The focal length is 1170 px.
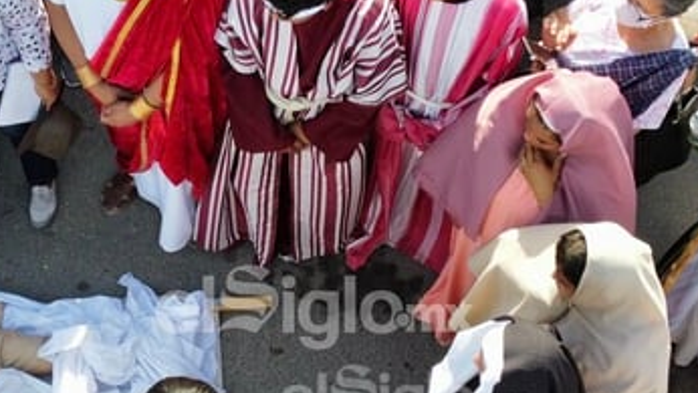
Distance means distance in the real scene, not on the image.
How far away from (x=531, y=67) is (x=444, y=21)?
0.60m

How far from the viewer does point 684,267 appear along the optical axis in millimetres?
4363

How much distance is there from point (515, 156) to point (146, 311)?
5.53 ft

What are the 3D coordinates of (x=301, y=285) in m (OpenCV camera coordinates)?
(-0.20, 0.37, 4.91)

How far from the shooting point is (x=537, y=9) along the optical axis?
5.43 m

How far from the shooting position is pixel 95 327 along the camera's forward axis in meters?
4.62

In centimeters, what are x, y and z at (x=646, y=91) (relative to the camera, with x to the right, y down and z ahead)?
(100, -35, 405)

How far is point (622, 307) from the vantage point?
3429mm

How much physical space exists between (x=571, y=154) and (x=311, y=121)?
3.06ft

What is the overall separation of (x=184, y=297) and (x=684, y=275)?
1.93 meters

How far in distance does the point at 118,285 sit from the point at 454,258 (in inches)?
59.0

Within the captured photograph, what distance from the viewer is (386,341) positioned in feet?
15.8

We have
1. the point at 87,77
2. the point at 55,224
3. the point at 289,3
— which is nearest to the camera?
the point at 289,3

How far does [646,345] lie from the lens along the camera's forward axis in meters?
3.45

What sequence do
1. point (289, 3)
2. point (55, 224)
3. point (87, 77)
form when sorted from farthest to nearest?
point (55, 224)
point (87, 77)
point (289, 3)

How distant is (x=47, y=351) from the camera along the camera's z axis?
14.6ft

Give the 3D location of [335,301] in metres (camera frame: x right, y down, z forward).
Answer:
(-0.06, 0.44, 4.90)

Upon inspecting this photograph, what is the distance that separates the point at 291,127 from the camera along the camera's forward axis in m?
4.22

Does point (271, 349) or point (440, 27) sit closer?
point (440, 27)

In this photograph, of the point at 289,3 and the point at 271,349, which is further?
the point at 271,349

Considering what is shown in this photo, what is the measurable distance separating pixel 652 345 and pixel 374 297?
165 cm

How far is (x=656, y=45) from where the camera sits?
4.01m
